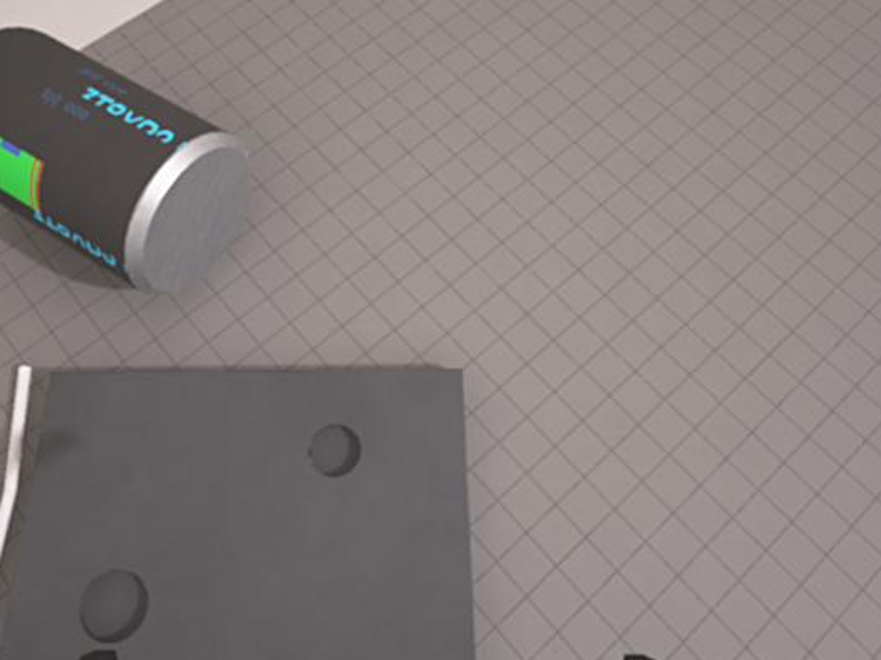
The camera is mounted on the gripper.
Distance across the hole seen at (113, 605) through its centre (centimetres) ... 2.5
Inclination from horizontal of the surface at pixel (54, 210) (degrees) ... 59
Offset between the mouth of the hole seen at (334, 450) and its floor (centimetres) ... 0.4
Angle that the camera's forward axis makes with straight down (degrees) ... 21
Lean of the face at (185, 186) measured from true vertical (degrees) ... 0
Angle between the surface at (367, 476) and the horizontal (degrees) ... 0
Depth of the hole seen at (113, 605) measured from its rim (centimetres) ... 0.4
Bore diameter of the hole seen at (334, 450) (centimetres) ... 2.1
